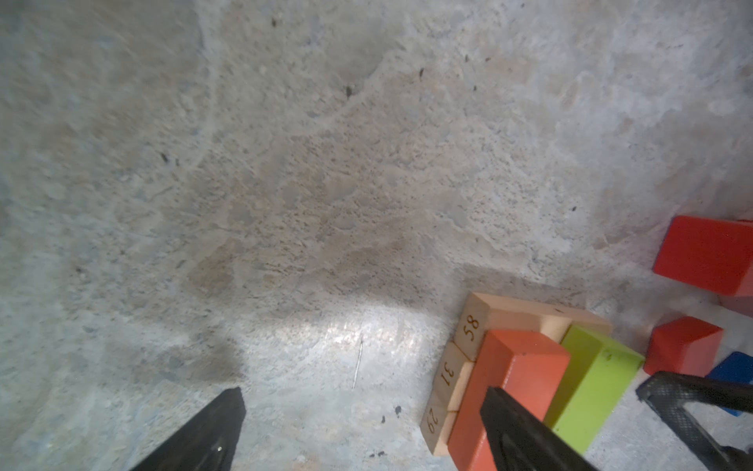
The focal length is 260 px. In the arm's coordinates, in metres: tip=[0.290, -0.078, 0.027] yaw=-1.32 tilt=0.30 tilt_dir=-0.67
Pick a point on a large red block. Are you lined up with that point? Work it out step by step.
Large red block: pixel (521, 364)
Going straight down, the gripper lands at: (351, 361)
Gap right in the picture ~ 0.058 m
Gap up in the picture ~ 0.009 m
Picture right, in the arm's axes = (cos(yaw), sin(yaw)) = (cos(-1.32), sin(-1.32)) = (0.248, -0.969)
Picture up, in the arm's axes = (-sin(yaw), cos(yaw)) = (0.969, 0.248)
Move = gap right * picture right + gap up * picture up = 0.058 * (0.248, -0.969) + 0.009 * (0.969, 0.248) = (0.023, -0.054) m
Target = tip + move = (0.290, -0.078) + (0.023, -0.054) = (0.313, -0.132) m
Length of the move = sqrt(0.023**2 + (-0.054)**2) = 0.059 m
Lined up (within 0.02 m)? 0.059 >= 0.02, so no
